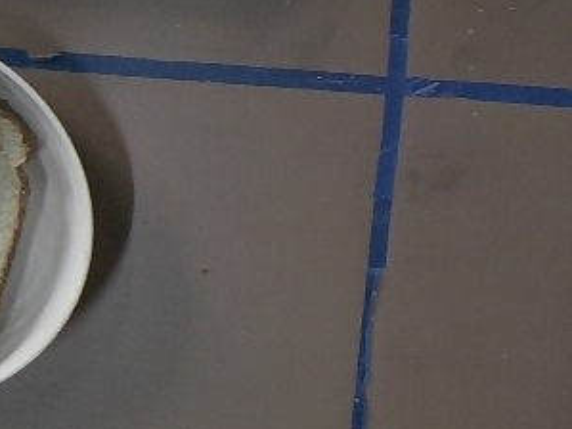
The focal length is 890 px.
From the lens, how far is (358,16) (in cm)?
44.9

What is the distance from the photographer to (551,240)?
47.4 centimetres

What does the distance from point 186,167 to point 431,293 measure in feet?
0.487

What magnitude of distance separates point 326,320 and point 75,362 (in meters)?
0.139

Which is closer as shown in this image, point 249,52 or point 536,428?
point 249,52

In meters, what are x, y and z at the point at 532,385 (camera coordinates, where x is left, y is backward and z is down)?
(-0.138, -0.498, 0.097)

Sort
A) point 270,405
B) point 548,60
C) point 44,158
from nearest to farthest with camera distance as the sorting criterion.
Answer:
1. point 548,60
2. point 44,158
3. point 270,405

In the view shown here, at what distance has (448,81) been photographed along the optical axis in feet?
1.492

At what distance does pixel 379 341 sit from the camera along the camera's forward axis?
1.630 ft

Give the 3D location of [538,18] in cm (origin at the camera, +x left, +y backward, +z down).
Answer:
(-13.0, -44.2, -10.1)

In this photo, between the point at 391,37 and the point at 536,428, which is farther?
the point at 536,428

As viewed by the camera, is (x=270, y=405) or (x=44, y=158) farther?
(x=270, y=405)

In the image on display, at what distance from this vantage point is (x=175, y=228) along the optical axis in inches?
19.21

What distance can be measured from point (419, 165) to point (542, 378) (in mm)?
141

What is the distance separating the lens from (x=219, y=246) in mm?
488

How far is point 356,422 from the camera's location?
51.1 centimetres

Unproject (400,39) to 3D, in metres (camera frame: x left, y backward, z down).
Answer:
(-0.059, -0.451, -0.090)

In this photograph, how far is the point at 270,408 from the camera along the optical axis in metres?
0.512

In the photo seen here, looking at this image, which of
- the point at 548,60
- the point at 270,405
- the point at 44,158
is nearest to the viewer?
the point at 548,60

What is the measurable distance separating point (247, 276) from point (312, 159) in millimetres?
74

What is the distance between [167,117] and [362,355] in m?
0.167

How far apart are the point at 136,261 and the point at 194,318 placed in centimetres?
4.4

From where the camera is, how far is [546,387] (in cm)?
49.8
